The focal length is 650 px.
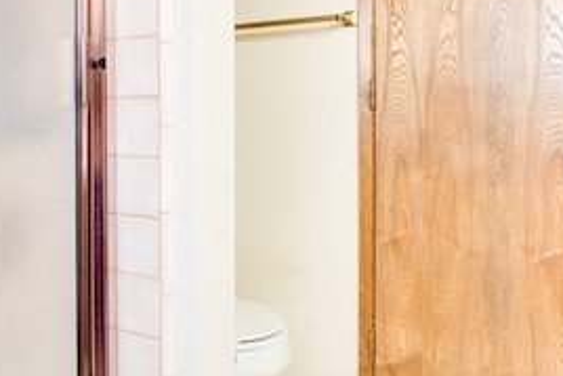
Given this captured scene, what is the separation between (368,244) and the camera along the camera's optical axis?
203 centimetres

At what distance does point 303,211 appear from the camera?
216 cm

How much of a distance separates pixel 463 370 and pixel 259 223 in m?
0.78

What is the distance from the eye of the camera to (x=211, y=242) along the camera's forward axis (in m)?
1.11

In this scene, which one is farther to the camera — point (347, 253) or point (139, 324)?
point (347, 253)

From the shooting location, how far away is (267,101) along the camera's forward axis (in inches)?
86.2

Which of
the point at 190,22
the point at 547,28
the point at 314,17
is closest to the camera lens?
the point at 190,22

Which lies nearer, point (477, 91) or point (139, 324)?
point (139, 324)

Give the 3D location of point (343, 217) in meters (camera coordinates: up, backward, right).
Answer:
(-0.09, -2.08, 0.19)

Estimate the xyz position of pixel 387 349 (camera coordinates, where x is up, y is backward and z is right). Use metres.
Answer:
(-0.48, -2.04, 0.31)

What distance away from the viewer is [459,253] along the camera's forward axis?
1.89m

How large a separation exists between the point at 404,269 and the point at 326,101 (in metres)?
0.56

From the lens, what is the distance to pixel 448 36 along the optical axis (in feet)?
5.99

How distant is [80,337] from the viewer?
1.11 m

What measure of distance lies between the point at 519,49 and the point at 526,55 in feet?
0.08

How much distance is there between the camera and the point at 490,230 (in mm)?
1837

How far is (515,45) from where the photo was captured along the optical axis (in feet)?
5.71

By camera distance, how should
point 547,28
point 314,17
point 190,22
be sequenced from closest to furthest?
point 190,22, point 547,28, point 314,17

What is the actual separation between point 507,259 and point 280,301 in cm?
76

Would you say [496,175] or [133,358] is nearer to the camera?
[133,358]

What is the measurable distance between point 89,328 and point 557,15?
4.47 feet

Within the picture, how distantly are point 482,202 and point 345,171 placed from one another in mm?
425

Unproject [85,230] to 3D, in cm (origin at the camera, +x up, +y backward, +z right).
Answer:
(-7, -109, -33)
